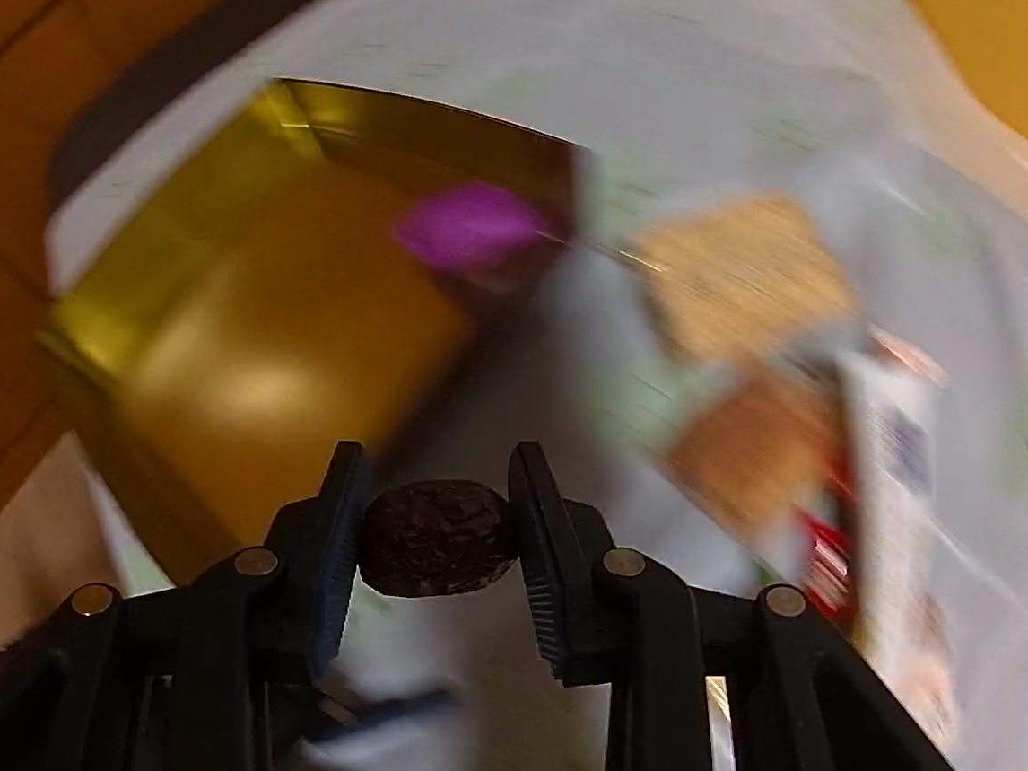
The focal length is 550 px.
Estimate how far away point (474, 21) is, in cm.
44.0
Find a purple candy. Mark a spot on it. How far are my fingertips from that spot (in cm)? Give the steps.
Where the fingertips would meet: at (440, 462), depth ≈ 12.9 cm
Purple candy: at (466, 228), depth ≈ 27.6 cm
Forward = object depth − fingertip depth = 27.6 − 12.9 = 14.7 cm
Right of the fingertips ≈ 1.4 cm
Down from the fingertips ≈ -7.8 cm
Straight-line distance = √(forward² + right² + down²) = √(14.7² + 1.4² + (-7.8)²) = 16.7 cm
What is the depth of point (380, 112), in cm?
33.8
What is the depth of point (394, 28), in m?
0.473
